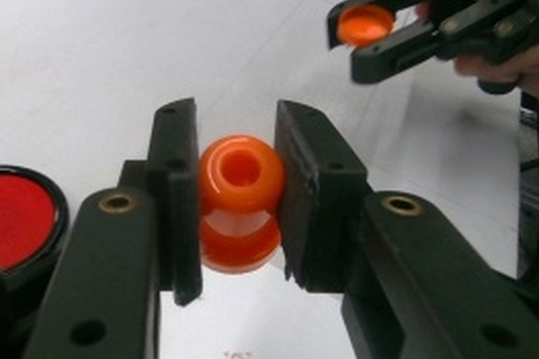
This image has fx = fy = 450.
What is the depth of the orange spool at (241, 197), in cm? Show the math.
Actual span ~ 3.1 cm
Endpoints: (241, 136), (241, 271)
Apparent span = 271 - 136 = 135 px
Distance = focal length * actual span / apparent span = 450 * 3.1 / 135 = 10.3 cm
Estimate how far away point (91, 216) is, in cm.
7.2
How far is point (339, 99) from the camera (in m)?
0.32
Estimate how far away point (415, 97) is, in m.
0.34
